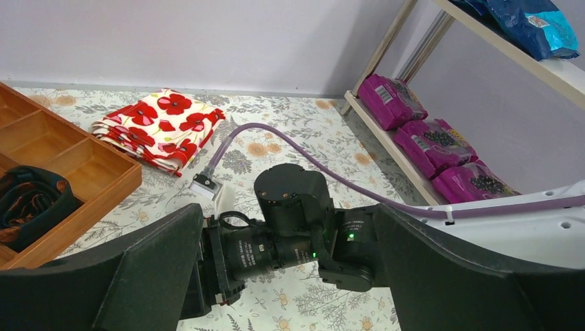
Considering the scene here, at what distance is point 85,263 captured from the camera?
0.232 ft

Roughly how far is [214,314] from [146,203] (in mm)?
194

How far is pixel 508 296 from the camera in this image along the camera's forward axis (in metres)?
0.06

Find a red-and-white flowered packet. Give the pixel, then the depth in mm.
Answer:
(162, 127), 526 mm

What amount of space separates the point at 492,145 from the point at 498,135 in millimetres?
28

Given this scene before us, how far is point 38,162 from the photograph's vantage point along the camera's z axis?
428 millimetres

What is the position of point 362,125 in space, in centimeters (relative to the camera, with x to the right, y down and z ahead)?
(19.1, -12.1, 82.4)

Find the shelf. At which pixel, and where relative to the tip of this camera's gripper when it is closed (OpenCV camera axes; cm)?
(386, 138), offset (22.0, -9.0, 54.6)

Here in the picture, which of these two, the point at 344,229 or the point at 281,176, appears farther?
the point at 344,229

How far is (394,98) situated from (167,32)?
50.7cm

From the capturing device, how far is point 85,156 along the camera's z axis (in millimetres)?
445

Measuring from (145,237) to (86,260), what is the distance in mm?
21

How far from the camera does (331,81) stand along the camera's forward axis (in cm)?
85.8

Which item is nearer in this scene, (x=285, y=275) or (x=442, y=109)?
(x=285, y=275)

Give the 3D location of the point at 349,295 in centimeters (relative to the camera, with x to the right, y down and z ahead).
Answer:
(8.8, 20.0, 46.7)

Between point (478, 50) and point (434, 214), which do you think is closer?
point (434, 214)

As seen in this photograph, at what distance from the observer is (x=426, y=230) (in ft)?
0.34

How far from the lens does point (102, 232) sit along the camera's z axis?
1.311 feet

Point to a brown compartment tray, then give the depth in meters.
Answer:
(76, 173), 0.437 meters

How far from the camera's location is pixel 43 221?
12.71 inches
